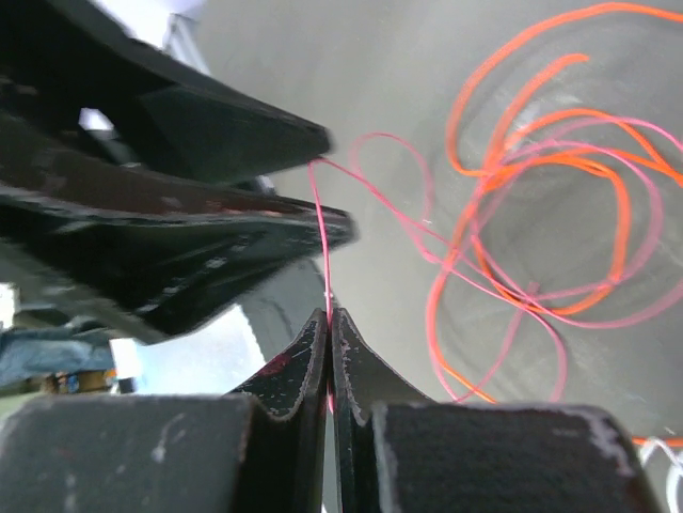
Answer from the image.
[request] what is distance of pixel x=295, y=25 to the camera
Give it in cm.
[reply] about 36.6 cm
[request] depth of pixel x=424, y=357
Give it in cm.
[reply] about 26.4 cm
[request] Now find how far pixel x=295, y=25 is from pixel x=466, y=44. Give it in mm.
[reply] about 189 mm
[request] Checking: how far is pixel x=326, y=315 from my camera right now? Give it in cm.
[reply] about 13.6 cm
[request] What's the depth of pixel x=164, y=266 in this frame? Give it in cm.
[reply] about 14.0 cm
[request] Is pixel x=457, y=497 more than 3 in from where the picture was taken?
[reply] no
